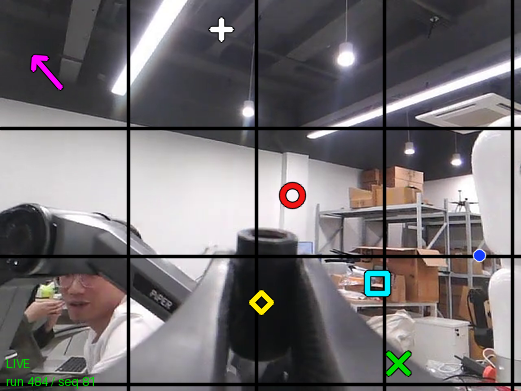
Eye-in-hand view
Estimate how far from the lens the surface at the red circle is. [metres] About 4.69 m
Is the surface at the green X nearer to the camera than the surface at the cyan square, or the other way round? The surface at the green X
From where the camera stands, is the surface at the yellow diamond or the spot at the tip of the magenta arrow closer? The surface at the yellow diamond
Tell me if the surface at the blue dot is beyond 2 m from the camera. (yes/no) Yes
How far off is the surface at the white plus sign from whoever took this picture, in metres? About 3.66 m
